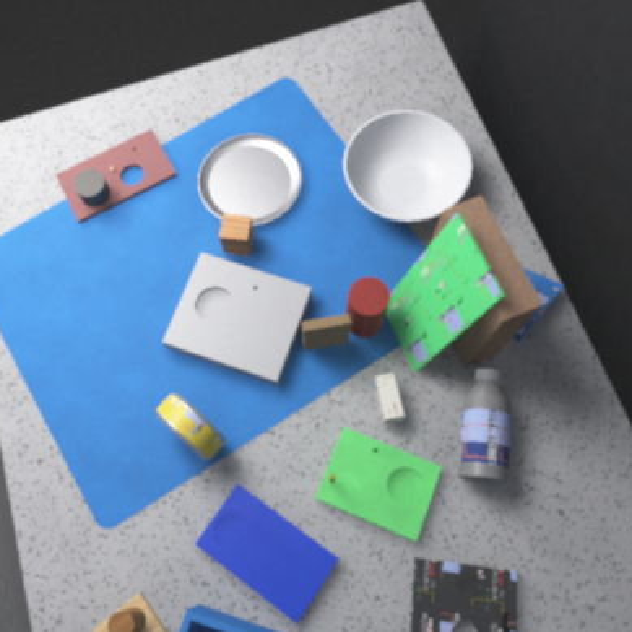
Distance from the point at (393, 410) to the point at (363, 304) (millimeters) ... 130 mm
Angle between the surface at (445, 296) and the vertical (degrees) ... 17 deg
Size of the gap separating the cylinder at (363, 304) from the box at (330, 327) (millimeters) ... 6 mm
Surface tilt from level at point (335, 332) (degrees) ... 88 deg
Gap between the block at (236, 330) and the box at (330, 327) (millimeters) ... 10 mm
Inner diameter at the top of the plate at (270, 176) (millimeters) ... 140 mm
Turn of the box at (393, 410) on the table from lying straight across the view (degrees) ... 79 deg
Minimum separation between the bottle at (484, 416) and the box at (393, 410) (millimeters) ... 66 mm
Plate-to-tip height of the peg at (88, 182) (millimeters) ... 30 mm
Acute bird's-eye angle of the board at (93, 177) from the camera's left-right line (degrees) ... 29 deg
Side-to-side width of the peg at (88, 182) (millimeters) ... 42 mm
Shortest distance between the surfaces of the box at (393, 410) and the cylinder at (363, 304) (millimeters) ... 57 mm
